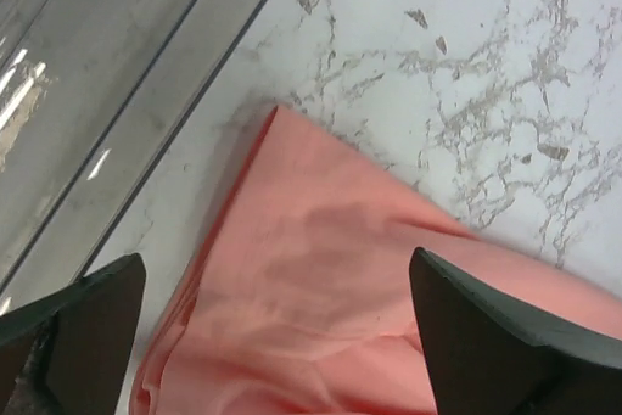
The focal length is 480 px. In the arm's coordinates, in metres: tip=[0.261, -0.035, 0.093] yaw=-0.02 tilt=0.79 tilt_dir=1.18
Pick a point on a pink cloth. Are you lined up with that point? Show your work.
Pink cloth: at (281, 380)
Spot straight below the gripper: (216, 220)
Offset right in the picture ≈ 0.029 m
Offset up in the picture ≈ -0.083 m
Picture right, in the arm's axes = (cos(yaw), sin(yaw)) = (cos(-0.02), sin(-0.02)) = (1.000, -0.020)
Picture up, in the arm's axes = (-sin(yaw), cos(yaw)) = (0.020, 1.000)
Move = offset right × picture right + offset up × picture up = 0.029 × (1.000, -0.020) + (-0.083) × (0.020, 1.000) = (0.027, -0.084) m
Goal = tip + move = (0.261, -0.035) + (0.027, -0.084) = (0.288, -0.119) m
Distance to move = √(0.027² + (-0.084)²) = 0.088 m
Lined up (within 0.02 m)? 0.088 ≥ 0.02, so no
